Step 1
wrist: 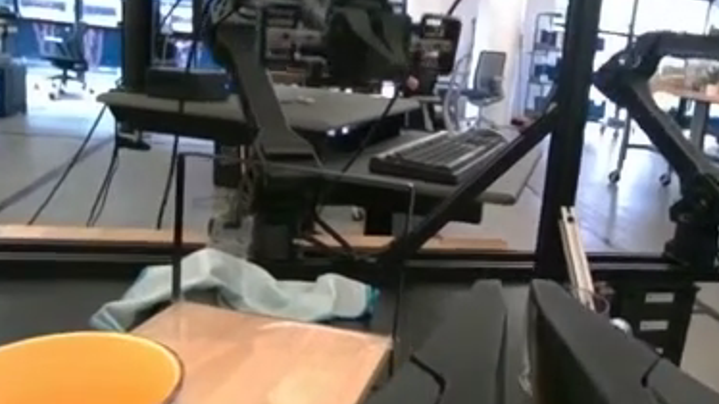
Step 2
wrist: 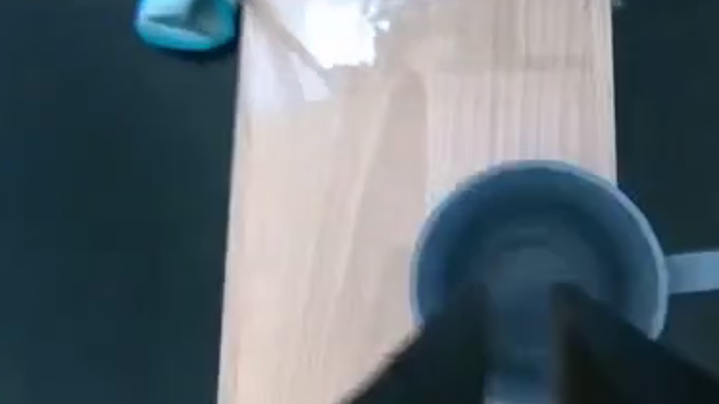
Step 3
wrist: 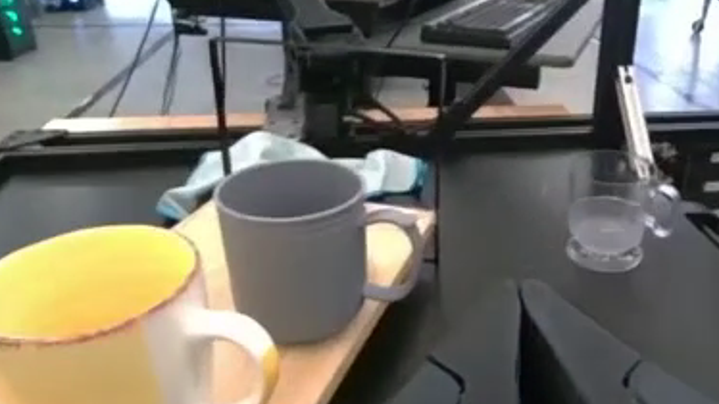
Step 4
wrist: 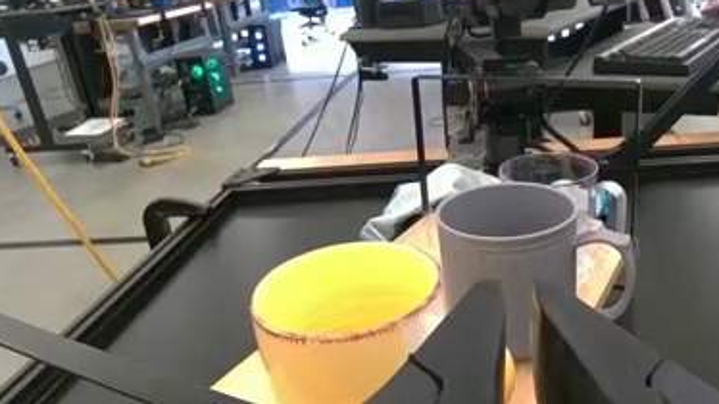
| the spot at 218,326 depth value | 566 millimeters |
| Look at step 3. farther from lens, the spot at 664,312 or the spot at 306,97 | the spot at 306,97 |
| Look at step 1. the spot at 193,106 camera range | 1169 millimeters |
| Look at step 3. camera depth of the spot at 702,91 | 2977 millimeters |
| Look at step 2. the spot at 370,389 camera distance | 68 millimeters |
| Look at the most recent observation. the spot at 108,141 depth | 4213 millimeters |
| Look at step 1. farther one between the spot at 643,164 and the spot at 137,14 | the spot at 643,164 |
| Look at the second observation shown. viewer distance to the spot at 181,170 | 395 millimeters |
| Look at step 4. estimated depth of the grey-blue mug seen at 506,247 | 333 millimeters |
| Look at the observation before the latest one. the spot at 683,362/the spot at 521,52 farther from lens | the spot at 521,52 |
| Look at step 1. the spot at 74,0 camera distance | 5033 millimeters |
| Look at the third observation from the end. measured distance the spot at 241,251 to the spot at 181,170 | 91 millimeters |
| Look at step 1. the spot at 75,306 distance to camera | 663 millimeters |
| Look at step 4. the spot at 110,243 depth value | 2940 millimeters |
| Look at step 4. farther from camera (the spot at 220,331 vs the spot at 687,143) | the spot at 687,143 |
